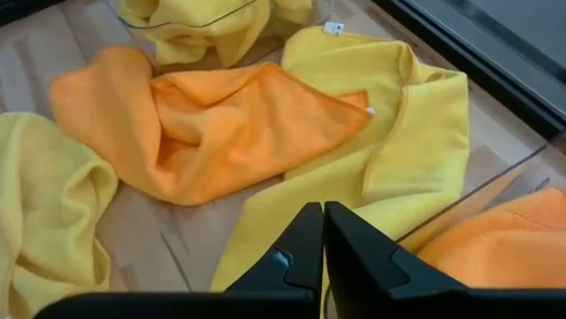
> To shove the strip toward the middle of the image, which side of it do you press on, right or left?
right
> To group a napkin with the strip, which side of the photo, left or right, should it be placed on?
right
